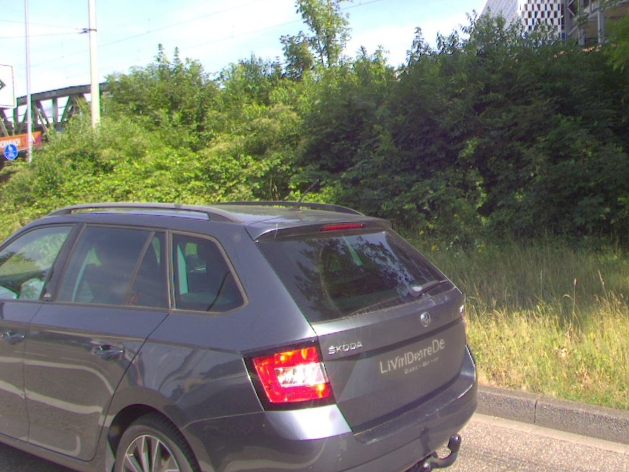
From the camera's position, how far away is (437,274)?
3088 millimetres

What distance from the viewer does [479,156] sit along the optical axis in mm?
11296

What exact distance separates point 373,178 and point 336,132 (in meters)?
1.25

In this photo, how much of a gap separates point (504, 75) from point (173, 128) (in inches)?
493

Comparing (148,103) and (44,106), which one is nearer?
(148,103)

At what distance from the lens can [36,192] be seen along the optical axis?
1828 cm

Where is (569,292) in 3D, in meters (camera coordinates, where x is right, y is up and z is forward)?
(3.09, -0.67, 6.97)

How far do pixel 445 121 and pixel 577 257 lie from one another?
403 cm

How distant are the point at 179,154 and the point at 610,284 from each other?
14.3 meters

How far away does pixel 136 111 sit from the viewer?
1102 inches

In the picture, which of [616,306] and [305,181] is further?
[305,181]

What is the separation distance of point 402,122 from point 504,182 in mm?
2418

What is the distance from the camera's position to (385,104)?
13374 millimetres

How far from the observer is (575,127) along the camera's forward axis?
426 inches

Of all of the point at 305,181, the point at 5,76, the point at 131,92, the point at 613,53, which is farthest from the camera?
the point at 131,92

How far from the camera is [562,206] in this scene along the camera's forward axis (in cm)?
1022

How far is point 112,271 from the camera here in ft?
12.1

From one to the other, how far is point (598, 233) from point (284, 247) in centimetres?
867

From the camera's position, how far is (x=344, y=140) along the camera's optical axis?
13175 millimetres

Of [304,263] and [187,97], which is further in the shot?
[187,97]

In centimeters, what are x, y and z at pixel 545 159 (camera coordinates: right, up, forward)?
(388, 124, 961)

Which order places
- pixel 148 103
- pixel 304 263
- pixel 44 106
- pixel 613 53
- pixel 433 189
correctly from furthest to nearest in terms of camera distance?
pixel 44 106, pixel 148 103, pixel 433 189, pixel 613 53, pixel 304 263

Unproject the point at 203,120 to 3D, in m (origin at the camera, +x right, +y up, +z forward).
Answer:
(-4.12, 4.27, 23.87)
